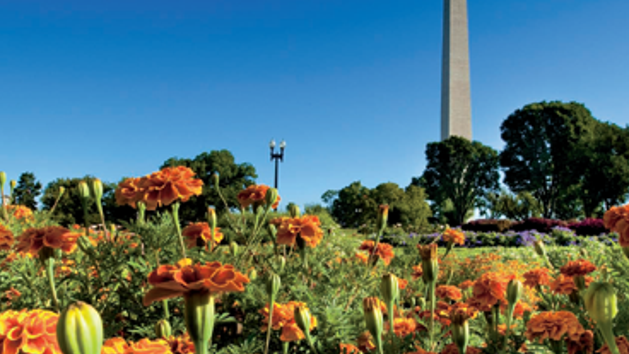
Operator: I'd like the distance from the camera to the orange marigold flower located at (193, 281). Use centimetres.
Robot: 29.9 centimeters.
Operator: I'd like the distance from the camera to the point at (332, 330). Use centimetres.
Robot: 58.9 centimeters.
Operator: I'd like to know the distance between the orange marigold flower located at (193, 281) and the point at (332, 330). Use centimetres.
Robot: ~31.1 centimeters
